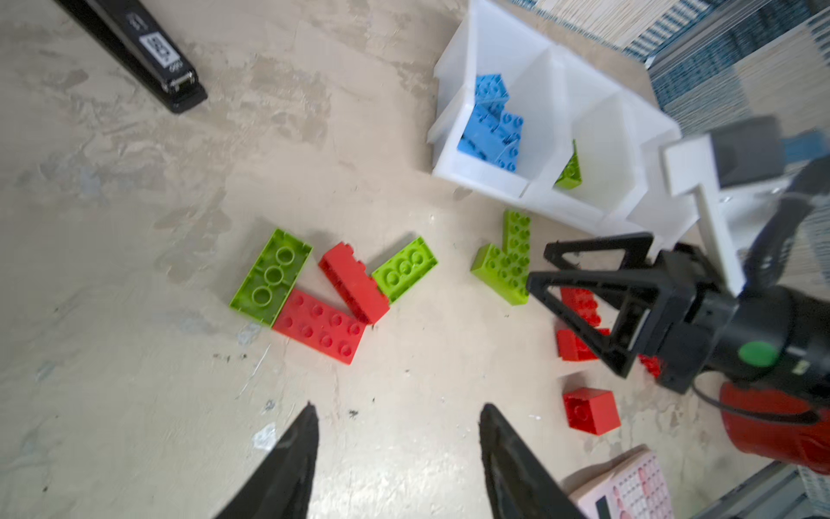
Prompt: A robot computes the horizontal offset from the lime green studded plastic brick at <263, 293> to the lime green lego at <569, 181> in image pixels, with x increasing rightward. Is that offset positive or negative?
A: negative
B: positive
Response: B

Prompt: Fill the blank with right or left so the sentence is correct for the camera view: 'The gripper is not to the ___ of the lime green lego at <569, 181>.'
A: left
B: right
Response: B

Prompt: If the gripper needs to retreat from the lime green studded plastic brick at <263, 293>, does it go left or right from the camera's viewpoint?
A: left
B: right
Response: B

